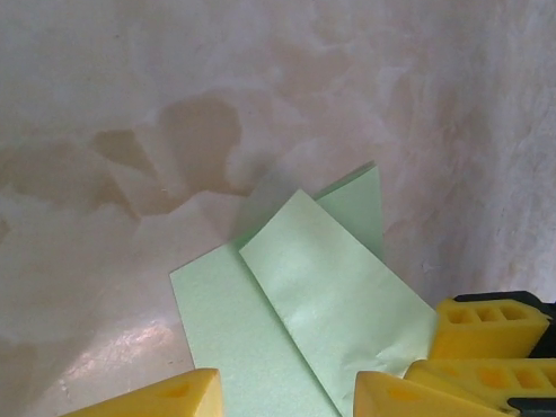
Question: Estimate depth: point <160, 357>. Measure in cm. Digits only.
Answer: 11.3

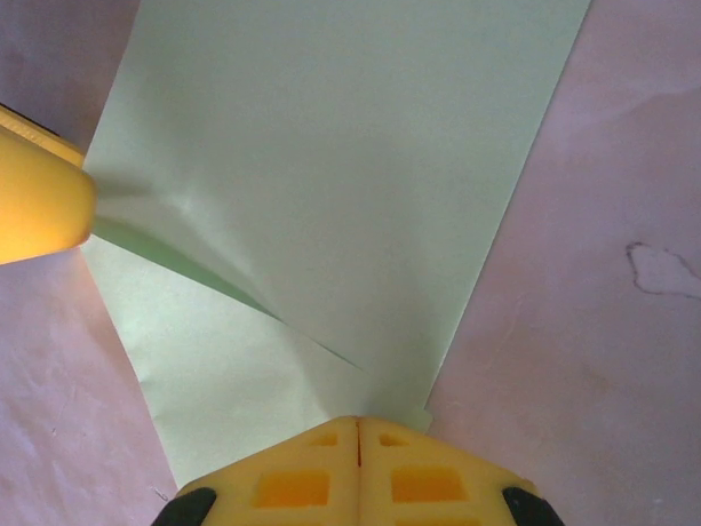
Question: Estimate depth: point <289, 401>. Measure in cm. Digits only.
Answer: 10.1

